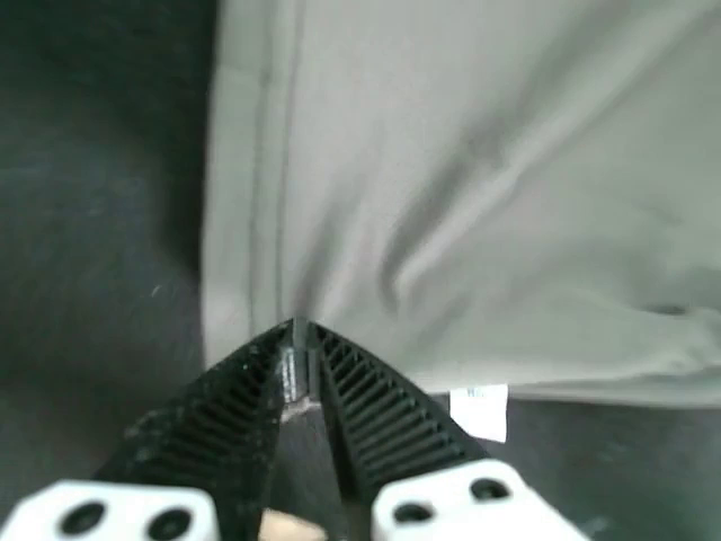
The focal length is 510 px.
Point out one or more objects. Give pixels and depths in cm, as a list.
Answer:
- small white label (480,413): 18.0 cm
- grey shirt (508,170): 16.6 cm

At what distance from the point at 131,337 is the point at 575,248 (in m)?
0.16

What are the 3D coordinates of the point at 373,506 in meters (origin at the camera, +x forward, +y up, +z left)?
(0.076, -0.036, -0.004)

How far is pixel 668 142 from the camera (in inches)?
6.49

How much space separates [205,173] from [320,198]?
0.122ft

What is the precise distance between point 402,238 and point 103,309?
10.5 centimetres

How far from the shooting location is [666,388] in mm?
172

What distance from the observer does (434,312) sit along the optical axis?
0.18 meters

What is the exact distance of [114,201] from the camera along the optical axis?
0.17m

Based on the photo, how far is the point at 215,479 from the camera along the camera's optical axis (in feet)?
0.26

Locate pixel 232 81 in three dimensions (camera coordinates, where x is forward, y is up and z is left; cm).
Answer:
(15.2, 5.4, 3.4)

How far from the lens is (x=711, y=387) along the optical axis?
0.556 feet

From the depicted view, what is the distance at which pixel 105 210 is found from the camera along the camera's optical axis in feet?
0.54

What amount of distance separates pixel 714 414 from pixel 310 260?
0.15 metres

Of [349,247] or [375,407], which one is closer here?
[375,407]

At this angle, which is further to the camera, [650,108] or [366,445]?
[650,108]

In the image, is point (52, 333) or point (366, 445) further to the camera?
point (52, 333)

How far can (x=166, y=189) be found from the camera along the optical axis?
0.540 feet
